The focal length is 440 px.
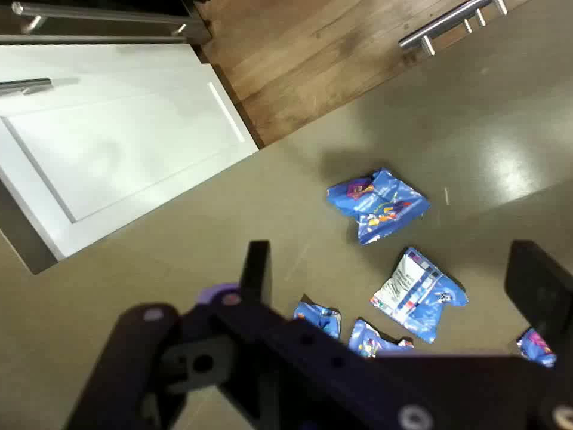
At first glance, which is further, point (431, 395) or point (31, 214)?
point (31, 214)

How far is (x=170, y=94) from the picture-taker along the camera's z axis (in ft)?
3.407

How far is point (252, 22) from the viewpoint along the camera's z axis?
1.199 m

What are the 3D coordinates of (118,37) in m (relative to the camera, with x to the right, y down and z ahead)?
(-0.357, -0.379, 0.957)

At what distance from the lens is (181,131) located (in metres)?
0.997

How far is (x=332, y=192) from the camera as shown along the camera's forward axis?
39.7 cm

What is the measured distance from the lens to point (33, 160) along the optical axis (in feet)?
2.200

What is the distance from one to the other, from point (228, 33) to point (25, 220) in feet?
2.691

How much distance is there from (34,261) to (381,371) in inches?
24.88

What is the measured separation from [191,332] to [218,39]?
4.136 ft

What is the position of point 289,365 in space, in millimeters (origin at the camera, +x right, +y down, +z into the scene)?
(1, 29, 86)

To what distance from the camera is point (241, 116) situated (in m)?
1.300

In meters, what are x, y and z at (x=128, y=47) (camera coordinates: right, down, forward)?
(-0.353, -0.377, 1.008)

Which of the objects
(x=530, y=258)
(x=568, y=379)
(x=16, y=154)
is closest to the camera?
(x=568, y=379)

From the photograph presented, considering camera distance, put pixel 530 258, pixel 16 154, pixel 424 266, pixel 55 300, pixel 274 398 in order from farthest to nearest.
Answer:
pixel 16 154 → pixel 55 300 → pixel 424 266 → pixel 530 258 → pixel 274 398

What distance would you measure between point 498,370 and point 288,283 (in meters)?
0.373

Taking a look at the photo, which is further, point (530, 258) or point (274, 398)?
point (530, 258)

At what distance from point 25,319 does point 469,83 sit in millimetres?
626

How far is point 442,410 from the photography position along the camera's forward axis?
7.1 centimetres

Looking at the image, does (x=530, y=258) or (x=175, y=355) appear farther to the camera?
(x=530, y=258)

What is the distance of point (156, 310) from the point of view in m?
0.110

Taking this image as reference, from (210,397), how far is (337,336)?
0.754 feet

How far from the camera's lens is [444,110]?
353 mm
